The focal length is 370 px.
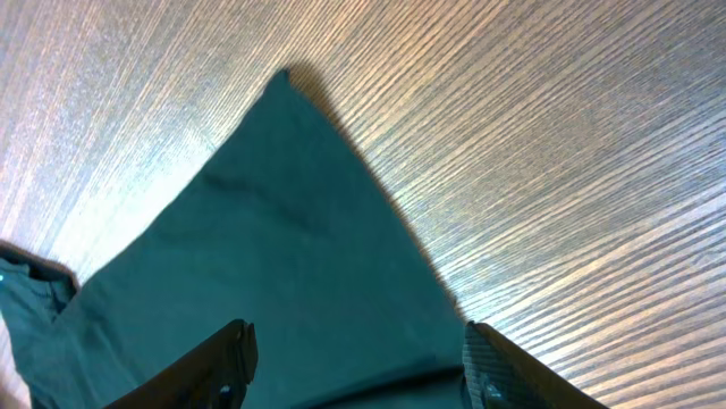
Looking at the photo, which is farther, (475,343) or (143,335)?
(143,335)

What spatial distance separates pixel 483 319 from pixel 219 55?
22.9 cm

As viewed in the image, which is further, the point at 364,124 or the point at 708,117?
the point at 364,124

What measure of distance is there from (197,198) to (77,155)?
0.445ft

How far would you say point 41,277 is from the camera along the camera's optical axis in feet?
1.28

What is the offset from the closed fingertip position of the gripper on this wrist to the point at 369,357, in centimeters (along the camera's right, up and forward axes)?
(0.7, -6.9, 15.3)

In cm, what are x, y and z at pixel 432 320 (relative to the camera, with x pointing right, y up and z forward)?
(4.4, -7.2, 22.4)

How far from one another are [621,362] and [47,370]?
0.58 m

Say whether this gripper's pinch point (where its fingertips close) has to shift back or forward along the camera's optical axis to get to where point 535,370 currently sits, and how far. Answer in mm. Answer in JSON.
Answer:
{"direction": "back", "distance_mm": 29}

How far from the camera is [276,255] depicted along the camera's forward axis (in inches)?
10.14

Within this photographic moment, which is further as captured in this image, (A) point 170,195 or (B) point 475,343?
(A) point 170,195

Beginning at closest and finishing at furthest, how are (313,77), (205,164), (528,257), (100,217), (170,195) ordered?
1. (528,257)
2. (313,77)
3. (205,164)
4. (170,195)
5. (100,217)

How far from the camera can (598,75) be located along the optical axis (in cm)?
16.1

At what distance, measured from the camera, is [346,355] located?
25.5 cm

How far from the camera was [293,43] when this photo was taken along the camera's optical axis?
0.21m

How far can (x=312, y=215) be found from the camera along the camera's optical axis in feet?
0.78

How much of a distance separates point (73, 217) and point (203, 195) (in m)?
0.17

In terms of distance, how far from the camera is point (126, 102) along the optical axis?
276 mm

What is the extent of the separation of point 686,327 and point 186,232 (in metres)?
0.31

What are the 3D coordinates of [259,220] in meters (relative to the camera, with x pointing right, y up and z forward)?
(-0.070, -0.012, 0.255)

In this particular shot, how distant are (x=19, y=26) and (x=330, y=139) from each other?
29.4cm

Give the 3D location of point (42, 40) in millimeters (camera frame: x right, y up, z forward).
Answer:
(-255, 131, 294)

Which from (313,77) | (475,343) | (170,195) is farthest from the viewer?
(170,195)

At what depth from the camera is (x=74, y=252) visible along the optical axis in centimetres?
35.6

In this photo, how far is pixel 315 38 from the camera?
20.6 centimetres

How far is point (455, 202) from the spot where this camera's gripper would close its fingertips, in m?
0.12

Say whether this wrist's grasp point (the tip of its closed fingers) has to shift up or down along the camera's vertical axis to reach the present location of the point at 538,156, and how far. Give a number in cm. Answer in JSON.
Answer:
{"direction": "up", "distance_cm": 5.8}
